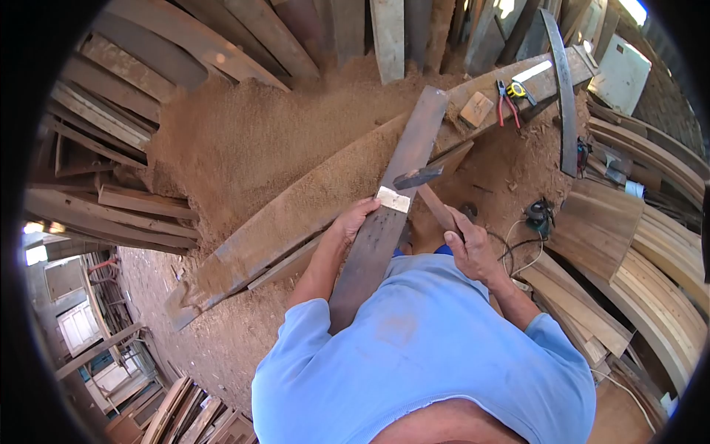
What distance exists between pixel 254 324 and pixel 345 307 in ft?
5.325

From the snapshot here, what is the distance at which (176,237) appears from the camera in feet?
4.051

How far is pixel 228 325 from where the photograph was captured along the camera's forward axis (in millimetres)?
1683

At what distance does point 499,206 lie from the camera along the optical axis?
4.054ft

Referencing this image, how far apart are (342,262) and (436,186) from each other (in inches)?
36.94

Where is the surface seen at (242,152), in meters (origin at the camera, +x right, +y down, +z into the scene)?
(-0.566, -0.343, 0.838)

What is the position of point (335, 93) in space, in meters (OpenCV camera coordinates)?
(-0.177, -0.680, 0.967)

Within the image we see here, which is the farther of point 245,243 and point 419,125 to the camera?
point 245,243

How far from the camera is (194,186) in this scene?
87.5 centimetres

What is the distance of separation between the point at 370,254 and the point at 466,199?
1000 millimetres

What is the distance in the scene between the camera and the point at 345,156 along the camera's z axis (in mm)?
686

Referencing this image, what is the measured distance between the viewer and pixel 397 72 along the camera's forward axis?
91.9cm

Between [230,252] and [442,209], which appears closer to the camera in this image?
[442,209]

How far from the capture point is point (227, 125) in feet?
2.526

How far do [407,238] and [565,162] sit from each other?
0.932 meters

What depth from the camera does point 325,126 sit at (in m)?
0.960

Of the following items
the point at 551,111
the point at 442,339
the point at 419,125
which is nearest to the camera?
the point at 442,339

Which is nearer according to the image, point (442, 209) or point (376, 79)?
point (442, 209)

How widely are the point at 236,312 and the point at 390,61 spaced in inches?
83.30

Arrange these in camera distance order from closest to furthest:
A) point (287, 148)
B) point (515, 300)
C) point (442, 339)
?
1. point (442, 339)
2. point (515, 300)
3. point (287, 148)

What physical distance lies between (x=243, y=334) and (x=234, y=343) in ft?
0.697

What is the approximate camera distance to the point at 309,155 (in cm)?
94.2

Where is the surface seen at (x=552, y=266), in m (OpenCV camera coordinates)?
(1.082, 0.213, 1.038)
